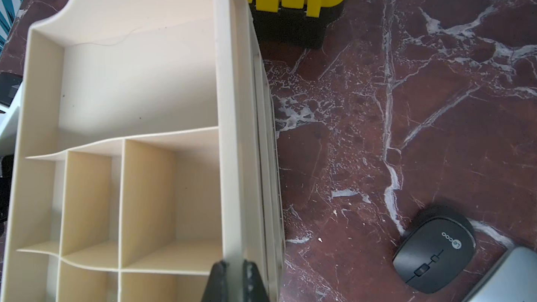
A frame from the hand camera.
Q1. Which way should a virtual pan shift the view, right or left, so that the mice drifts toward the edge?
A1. left

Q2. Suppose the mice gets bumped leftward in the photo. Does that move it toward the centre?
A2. yes

